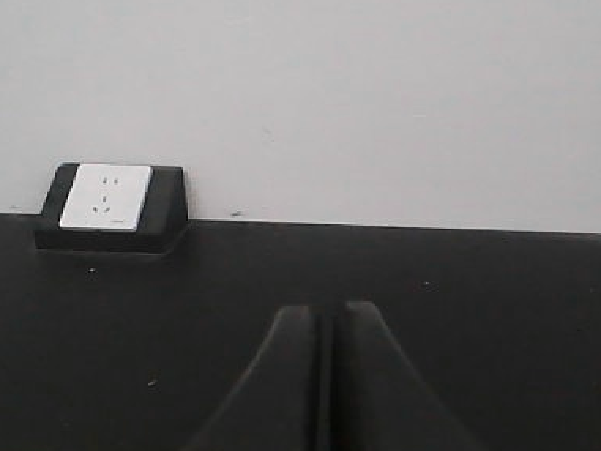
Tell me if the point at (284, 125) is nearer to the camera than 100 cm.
yes

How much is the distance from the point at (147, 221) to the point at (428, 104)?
approx. 32.9 cm

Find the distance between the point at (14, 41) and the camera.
approx. 86.4 cm

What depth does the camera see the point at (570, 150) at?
approx. 83.5 cm

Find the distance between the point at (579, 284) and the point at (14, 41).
approx. 65.2 cm

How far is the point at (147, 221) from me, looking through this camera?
approx. 85.1 cm

